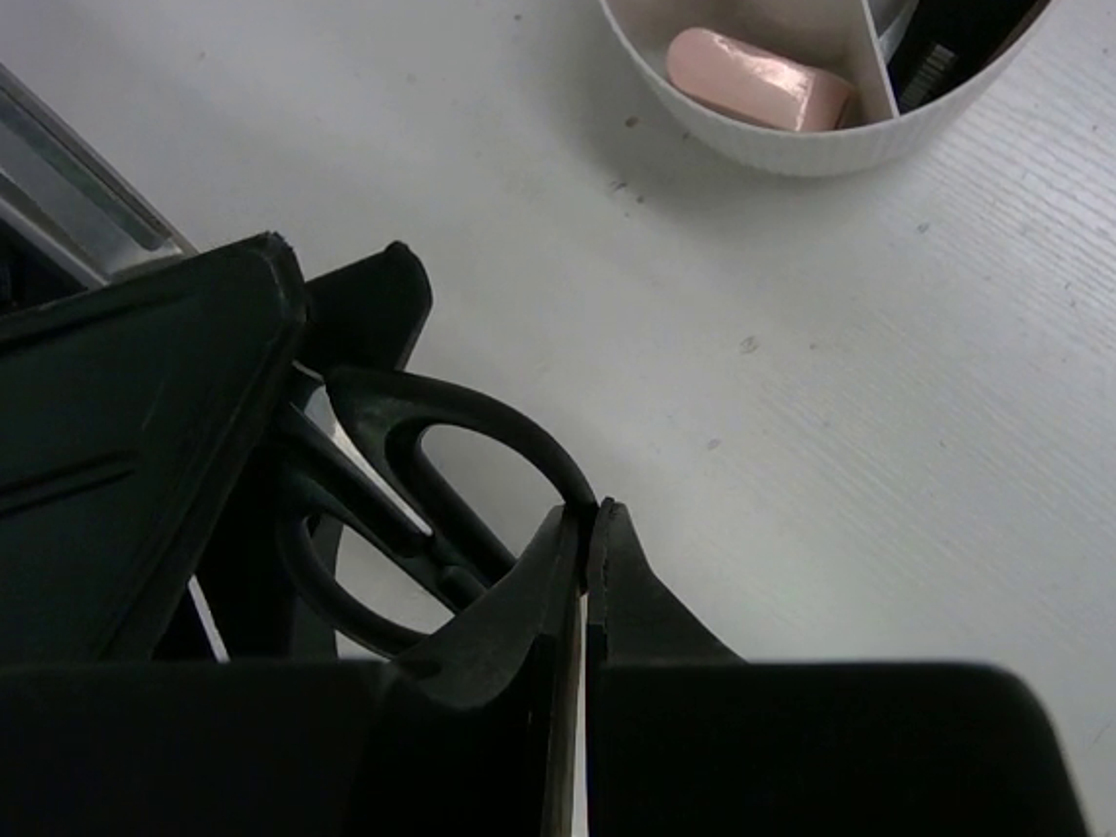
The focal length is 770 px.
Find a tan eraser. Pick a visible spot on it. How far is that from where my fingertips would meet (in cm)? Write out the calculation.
Where the fingertips would meet: pixel (593, 520), depth ~ 14.9 cm
Tan eraser: pixel (744, 82), depth ~ 25.5 cm
Forward = object depth - fingertip depth = 25.5 - 14.9 = 10.6 cm
Right of the fingertips ~ 4.7 cm
Down from the fingertips ~ -13.2 cm
Distance = sqrt(forward**2 + right**2 + down**2) = sqrt(10.6**2 + 4.7**2 + (-13.2)**2) = 17.6 cm
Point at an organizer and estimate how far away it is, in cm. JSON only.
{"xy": [826, 6], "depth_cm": 23.3}
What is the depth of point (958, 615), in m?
0.324
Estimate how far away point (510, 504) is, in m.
0.362
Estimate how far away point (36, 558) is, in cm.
11.0
